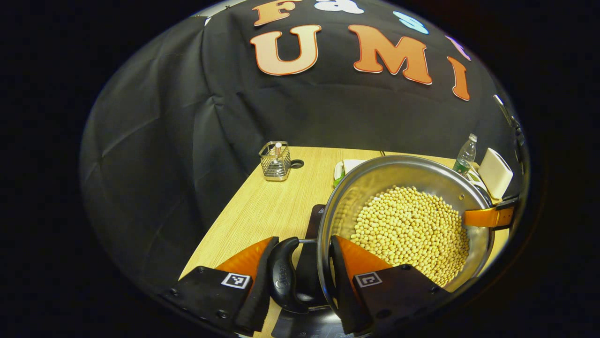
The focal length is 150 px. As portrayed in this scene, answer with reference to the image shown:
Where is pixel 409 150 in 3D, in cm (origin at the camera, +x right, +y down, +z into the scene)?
(48.9, -10.0, 53.3)

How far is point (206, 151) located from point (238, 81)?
39.4cm

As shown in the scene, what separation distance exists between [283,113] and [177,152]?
19.73 inches

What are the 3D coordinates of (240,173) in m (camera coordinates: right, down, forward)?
(-0.345, 0.021, 0.828)

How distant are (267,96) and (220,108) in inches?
10.27

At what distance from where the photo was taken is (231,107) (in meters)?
0.58

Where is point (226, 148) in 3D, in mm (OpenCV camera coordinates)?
(-387, -133, 718)

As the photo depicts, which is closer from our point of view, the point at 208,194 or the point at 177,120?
the point at 177,120

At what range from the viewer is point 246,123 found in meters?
0.64

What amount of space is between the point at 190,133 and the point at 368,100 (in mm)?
755

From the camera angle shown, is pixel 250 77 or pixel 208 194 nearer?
pixel 250 77

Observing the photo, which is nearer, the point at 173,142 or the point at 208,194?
the point at 173,142

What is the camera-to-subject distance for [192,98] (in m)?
0.49

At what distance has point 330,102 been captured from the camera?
1.638 ft

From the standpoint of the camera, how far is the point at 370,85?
0.40 m

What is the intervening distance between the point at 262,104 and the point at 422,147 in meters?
0.73

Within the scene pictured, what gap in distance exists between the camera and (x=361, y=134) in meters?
0.57

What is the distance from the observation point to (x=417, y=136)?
1.552ft

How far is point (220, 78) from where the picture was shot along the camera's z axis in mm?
476

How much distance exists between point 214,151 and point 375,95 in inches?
29.82

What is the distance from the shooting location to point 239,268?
7.6 cm
